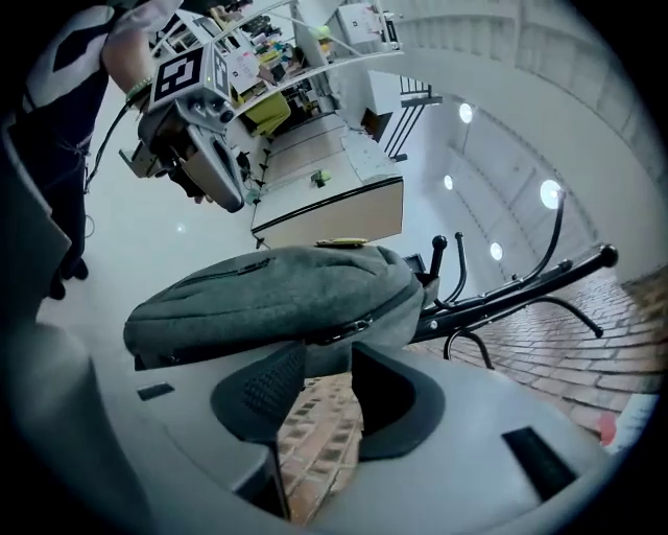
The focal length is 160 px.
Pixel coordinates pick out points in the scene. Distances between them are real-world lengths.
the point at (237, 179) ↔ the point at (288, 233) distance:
67.1 inches.
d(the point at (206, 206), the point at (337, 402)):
68.4 inches.
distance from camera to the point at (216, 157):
4.9 inches.
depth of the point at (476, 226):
142.8 inches.
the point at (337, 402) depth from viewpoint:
19.8 inches.
